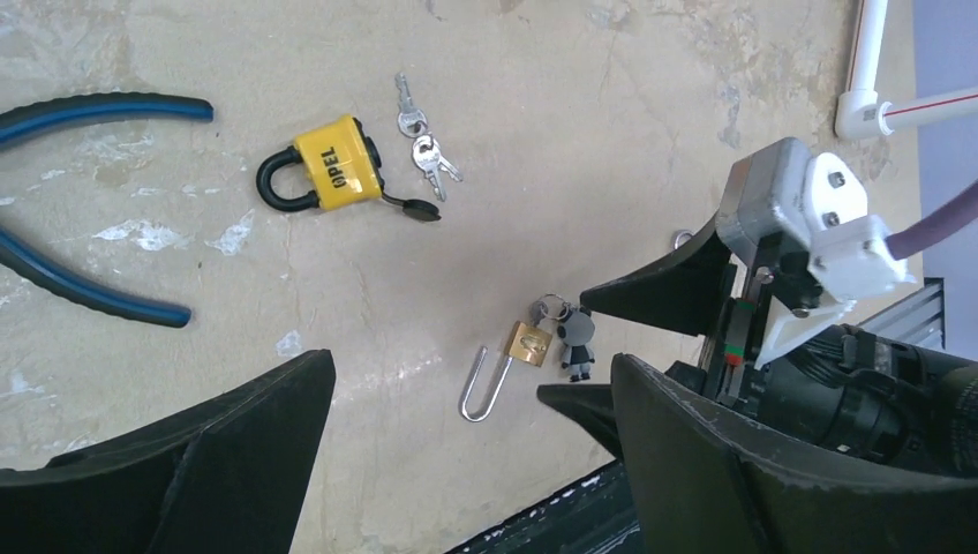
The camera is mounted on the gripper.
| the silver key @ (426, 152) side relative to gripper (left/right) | Left |
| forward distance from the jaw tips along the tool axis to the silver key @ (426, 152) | 7.8in |
